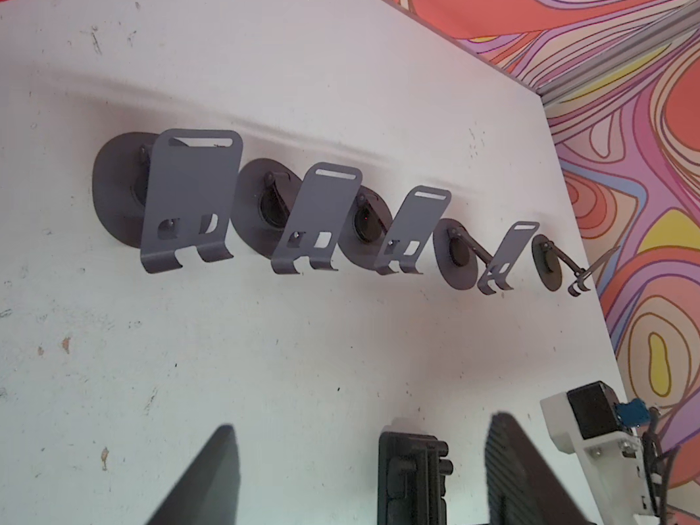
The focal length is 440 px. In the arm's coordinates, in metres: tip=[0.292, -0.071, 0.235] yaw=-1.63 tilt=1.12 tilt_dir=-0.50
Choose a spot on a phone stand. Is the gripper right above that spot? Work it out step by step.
Phone stand: pixel (413, 508)
Spot straight below the gripper: (86, 449)
Gap right in the image ≈ 0.248 m
Gap up in the image ≈ -0.041 m
Image right, in the arm's axes = (cos(yaw), sin(yaw)) = (cos(-1.63), sin(-1.63)) = (-0.059, -0.998)
Image up, in the arm's axes = (-sin(yaw), cos(yaw)) = (0.998, -0.059)
Move = gap right · image right + gap up · image up = 0.248 · (-0.059, -0.998) + (-0.041) · (0.998, -0.059) = (-0.056, -0.245) m
Goal = tip + move = (0.292, -0.071) + (-0.056, -0.245) = (0.236, -0.316) m
Length of the move = √((-0.056)² + (-0.245)²) = 0.251 m
Lined up (within 0.02 m)? 0.251 ≥ 0.02, so no
